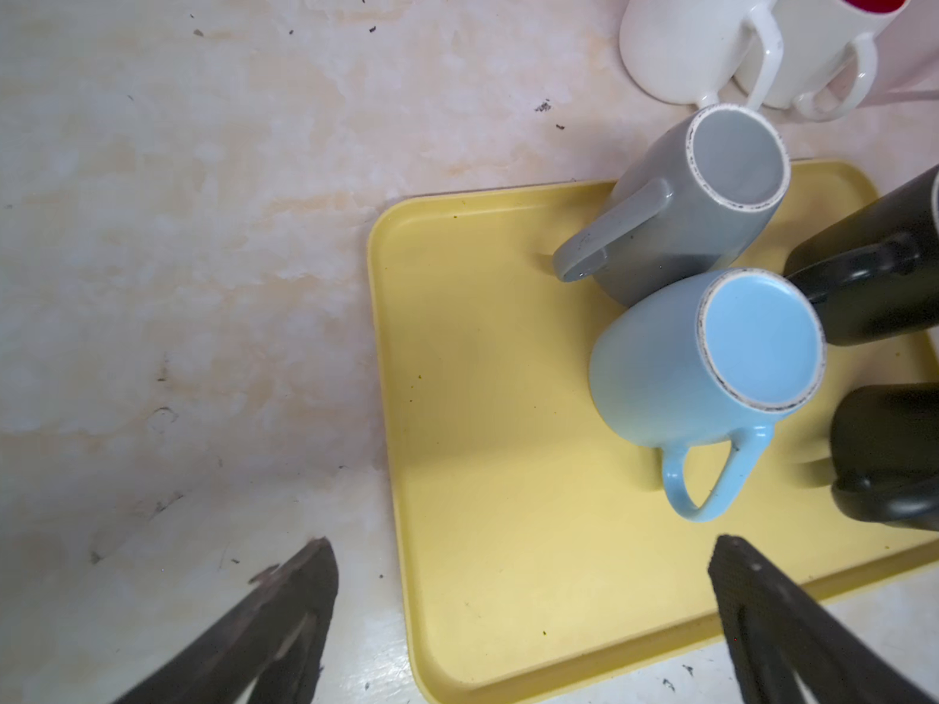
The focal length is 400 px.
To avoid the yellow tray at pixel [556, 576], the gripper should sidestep left.
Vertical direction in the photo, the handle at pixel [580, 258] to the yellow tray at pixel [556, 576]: down.
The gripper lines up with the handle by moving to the right.
